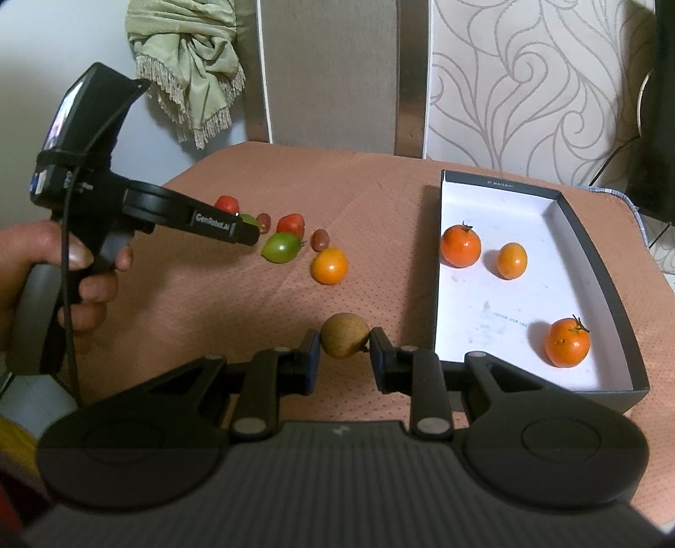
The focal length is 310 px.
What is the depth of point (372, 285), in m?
0.276
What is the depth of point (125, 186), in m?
0.133
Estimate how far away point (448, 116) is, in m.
0.559
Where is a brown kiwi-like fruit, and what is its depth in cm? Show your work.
Position in the image: (345, 331)
Edge pixels: (335, 314), (354, 354)
Apparent size = √((354 - 335)² + (354 - 314)²) = 44 px
Physical size ≈ 2.1 cm
Depth = focal length · physical size / apparent size = 310 · 2.1 / 44 = 14.8 cm
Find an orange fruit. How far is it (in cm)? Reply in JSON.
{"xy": [511, 259], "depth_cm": 25.7}
